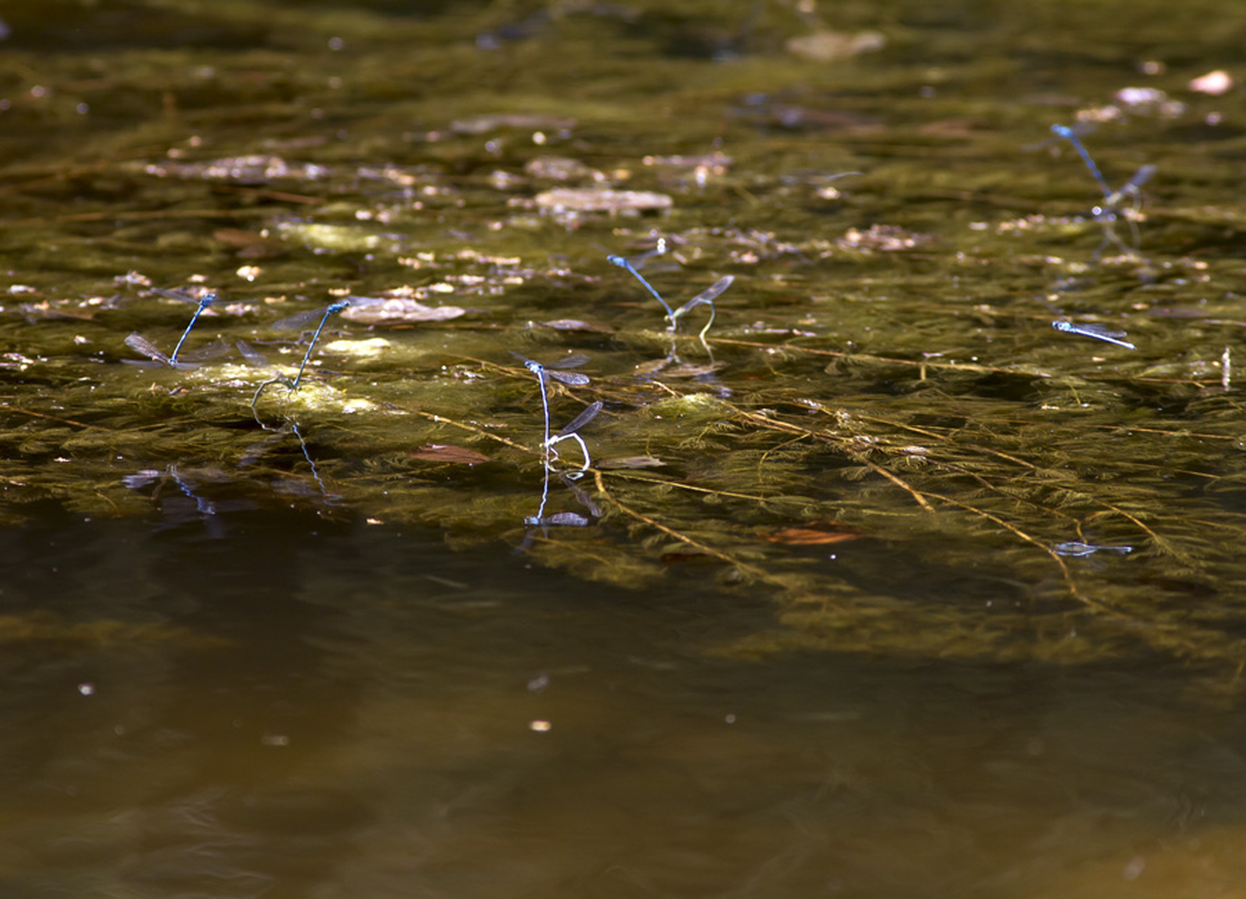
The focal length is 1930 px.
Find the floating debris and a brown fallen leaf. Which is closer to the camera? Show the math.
Floating debris: pixel (602, 200), depth ≈ 84.8 cm
Brown fallen leaf: pixel (814, 533), depth ≈ 55.2 cm
Comparison: 55.2 < 84.8
Answer: brown fallen leaf
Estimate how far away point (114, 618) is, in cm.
51.8
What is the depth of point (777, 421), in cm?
61.5
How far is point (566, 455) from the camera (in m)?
0.594
